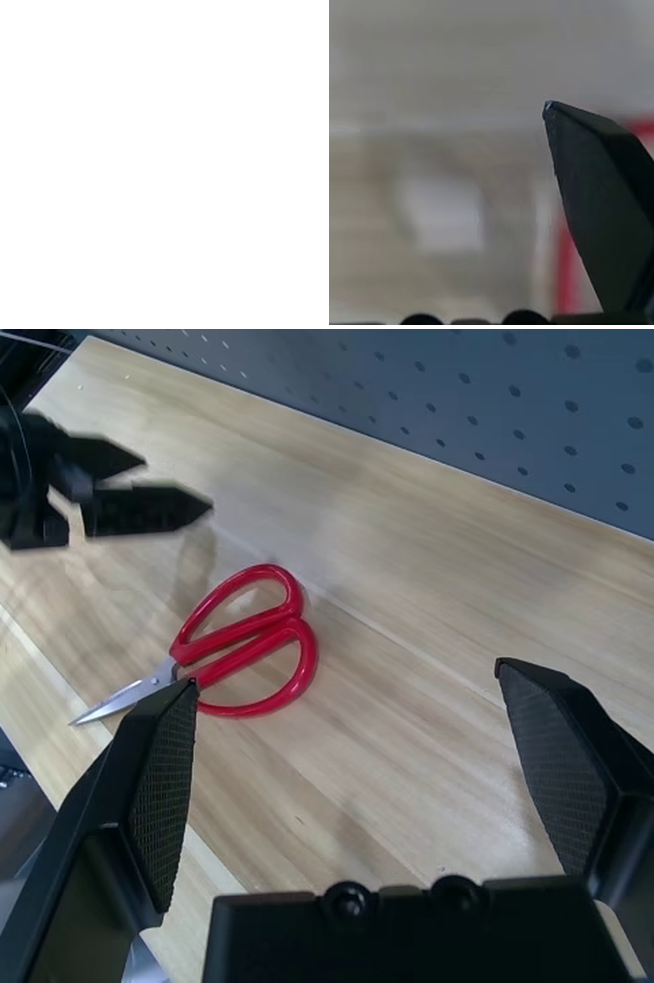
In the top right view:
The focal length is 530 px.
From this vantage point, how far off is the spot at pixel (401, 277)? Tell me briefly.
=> Its depth is about 169 millimetres.
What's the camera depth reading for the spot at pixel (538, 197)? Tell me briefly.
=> About 175 millimetres.
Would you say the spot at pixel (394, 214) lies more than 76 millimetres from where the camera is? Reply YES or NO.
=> YES
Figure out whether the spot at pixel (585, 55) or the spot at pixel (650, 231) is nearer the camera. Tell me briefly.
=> Closer: the spot at pixel (650, 231)
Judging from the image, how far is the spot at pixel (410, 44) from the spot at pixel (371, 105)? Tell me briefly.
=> Somewhere around 24 millimetres.
